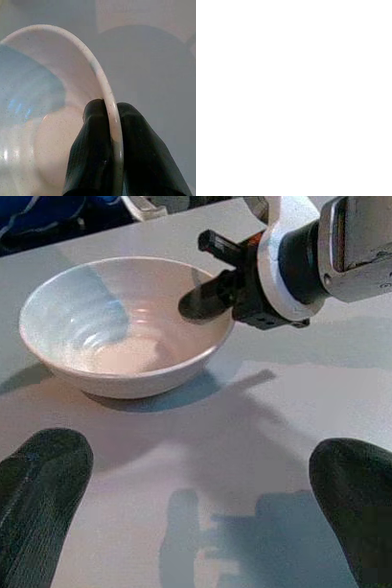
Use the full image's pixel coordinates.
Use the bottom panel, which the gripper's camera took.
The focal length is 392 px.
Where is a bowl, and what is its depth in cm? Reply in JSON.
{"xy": [127, 323], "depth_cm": 35.9}
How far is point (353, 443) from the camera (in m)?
0.089
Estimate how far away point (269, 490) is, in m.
0.238
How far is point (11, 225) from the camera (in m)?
0.694
